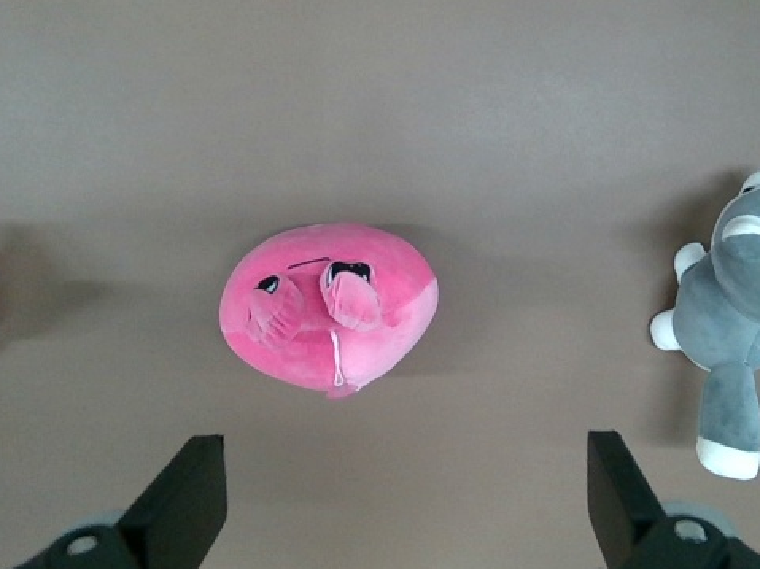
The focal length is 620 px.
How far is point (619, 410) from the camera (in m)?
0.639
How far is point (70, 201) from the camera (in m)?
0.615
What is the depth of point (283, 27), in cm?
59.9
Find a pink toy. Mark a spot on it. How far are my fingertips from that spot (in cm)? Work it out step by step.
Where the fingertips would meet: pixel (407, 444), depth ~ 16.4 cm
Pink toy: pixel (328, 304), depth ~ 44.5 cm
Forward = object depth - fingertip depth = 44.5 - 16.4 = 28.1 cm
Right of the fingertips ~ -7.5 cm
Down from the fingertips ~ 0.1 cm
Total distance = sqrt(forward**2 + right**2 + down**2) = sqrt(28.1**2 + (-7.5)**2 + 0.1**2) = 29.1 cm
